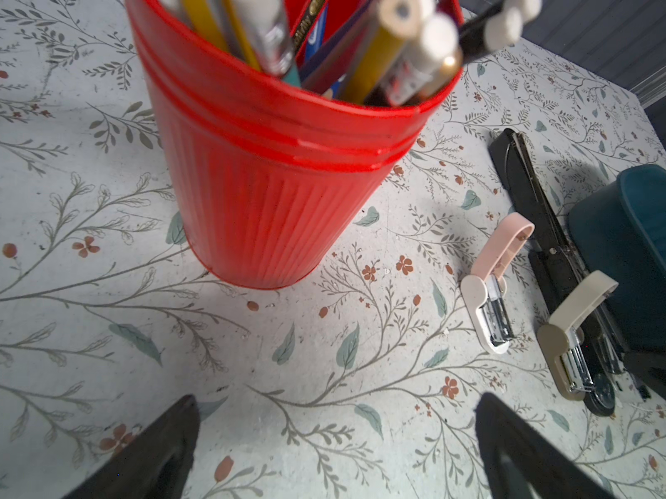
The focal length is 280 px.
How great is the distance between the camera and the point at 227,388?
16.9cm

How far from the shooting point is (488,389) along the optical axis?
0.752ft

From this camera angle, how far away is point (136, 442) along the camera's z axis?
7.2 cm

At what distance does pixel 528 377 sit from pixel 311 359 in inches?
7.88

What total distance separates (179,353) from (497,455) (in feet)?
0.53

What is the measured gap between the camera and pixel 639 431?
0.889ft

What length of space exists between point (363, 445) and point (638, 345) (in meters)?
0.33

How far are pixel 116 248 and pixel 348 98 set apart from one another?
0.18 m

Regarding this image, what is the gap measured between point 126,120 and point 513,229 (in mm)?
291

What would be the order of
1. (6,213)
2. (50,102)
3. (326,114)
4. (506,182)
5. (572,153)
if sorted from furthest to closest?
(572,153) > (506,182) > (50,102) > (6,213) > (326,114)

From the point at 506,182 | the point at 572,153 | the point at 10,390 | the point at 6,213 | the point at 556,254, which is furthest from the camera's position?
the point at 572,153

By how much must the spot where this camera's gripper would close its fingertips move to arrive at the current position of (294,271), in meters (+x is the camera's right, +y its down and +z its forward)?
(-0.024, -0.038, 0.076)

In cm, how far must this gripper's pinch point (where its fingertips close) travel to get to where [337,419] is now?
10.3

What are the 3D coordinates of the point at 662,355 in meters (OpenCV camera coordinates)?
(0.265, 0.080, 0.221)

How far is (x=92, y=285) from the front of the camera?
0.16 metres

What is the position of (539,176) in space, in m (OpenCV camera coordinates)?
(0.270, -0.089, 0.363)

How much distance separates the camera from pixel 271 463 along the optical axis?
16.3 centimetres

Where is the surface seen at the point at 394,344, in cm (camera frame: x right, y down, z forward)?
(4.8, 6.8, 21.4)

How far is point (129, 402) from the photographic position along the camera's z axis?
0.497 feet

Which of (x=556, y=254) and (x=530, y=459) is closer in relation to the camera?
(x=530, y=459)

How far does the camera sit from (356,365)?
0.654 feet

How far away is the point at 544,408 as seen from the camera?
0.24m

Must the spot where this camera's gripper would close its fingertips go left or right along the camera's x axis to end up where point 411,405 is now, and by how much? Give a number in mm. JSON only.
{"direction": "right", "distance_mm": 57}

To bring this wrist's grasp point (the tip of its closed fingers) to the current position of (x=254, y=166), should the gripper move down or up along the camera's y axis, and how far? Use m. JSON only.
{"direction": "up", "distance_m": 0.072}

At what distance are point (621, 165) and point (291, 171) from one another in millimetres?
635

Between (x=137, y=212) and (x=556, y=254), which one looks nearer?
(x=137, y=212)
